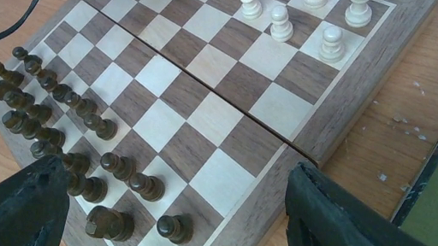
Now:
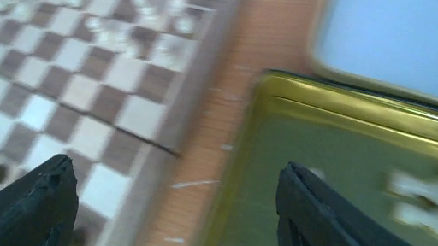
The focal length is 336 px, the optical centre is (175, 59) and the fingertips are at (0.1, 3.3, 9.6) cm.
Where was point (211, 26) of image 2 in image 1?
[387, 24]
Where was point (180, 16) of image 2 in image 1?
[356, 4]
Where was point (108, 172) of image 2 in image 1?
[228, 163]
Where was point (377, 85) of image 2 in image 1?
out of view
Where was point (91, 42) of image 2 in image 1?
[232, 13]
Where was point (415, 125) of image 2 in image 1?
out of view
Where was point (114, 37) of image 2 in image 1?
[261, 13]
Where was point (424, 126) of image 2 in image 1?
out of view
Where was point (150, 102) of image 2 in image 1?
[293, 95]
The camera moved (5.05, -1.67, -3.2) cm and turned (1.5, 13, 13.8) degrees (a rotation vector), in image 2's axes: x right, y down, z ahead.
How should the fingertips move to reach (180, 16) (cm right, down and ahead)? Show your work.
In image 1: (356, 4)
Lens distortion: small
Corrected for the turn = (356, 4) rotated by (-1.5, -13, -13.8) degrees = (252, -12)
Disparity in x = 252 - 180 = 72 px
Pixels from centre = 252 - 175 = 77 px
Depth = (focal length * move right - pixels from centre * move ahead) / disparity = (336 * 5.05 - 77 * (-3.2)) / 72 = (1696.8 - (-246.4)) / 72 = 1943.2 / 72 = 27.0 cm
Right of the camera = (x - centre x) * depth / focal length = (180 - 175) * 27.0 / 336 = 0.4 cm
Down from the camera = (y - centre y) * depth / focal length = (16 - 59) * 27.0 / 336 = -3.5 cm
Offset = (right, down, depth) - fingertips = (0.4, -3.5, 27.0) - (0.1, 3.3, 9.6) = (0.3, -6.8, 17.4) cm
Between the fingers? no
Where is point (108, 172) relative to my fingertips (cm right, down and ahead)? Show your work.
In image 1: (228, 163)
Lens distortion: small
Corrected for the turn = (228, 163) rotated by (-1.5, -13, -13.8) degrees = (176, 164)
Disparity in x = 176 - 108 = 68 px
Pixels from centre = 176 - 175 = 1 px
Depth = (focal length * move right - pixels from centre * move ahead) / disparity = (336 * 5.05 - 1 * (-3.2)) / 68 = (1696.8 - (-3.2)) / 68 = 1700 / 68 = 25.0 cm
Right of the camera = (x - centre x) * depth / focal length = (108 - 175) * 25.0 / 336 = -5.0 cm
Down from the camera = (y - centre y) * depth / focal length = (172 - 59) * 25.0 / 336 = 8.4 cm
Offset = (right, down, depth) - fingertips = (-5.0, 8.4, 25.0) - (0.1, 3.3, 9.6) = (-5.1, 5.1, 15.4) cm
Between the fingers? no
